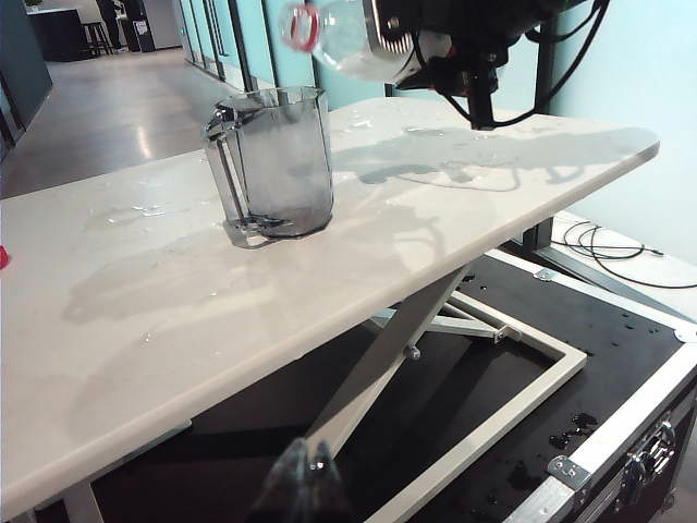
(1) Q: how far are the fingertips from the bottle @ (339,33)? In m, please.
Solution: 0.346 meters
